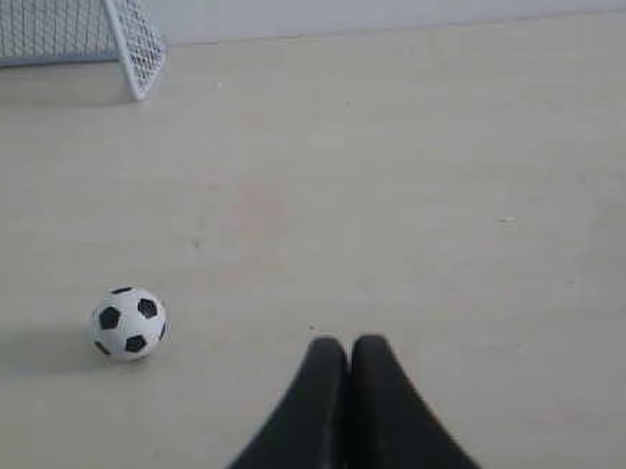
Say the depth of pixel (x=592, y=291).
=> The distance from the camera to pixel (x=592, y=291) is 36.6 centimetres.
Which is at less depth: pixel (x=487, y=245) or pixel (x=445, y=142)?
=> Between pixel (x=487, y=245) and pixel (x=445, y=142), the one that comes first in depth is pixel (x=487, y=245).
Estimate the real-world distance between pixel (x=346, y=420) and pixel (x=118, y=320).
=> The Euclidean distance from pixel (x=346, y=420) to pixel (x=118, y=320) measures 27.4 centimetres.
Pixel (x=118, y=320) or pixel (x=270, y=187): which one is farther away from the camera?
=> Of pixel (x=118, y=320) and pixel (x=270, y=187), the one sitting further away is pixel (x=270, y=187).
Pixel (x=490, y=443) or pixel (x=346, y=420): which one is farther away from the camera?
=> Measured from the camera, the farther of pixel (x=490, y=443) and pixel (x=346, y=420) is pixel (x=490, y=443).
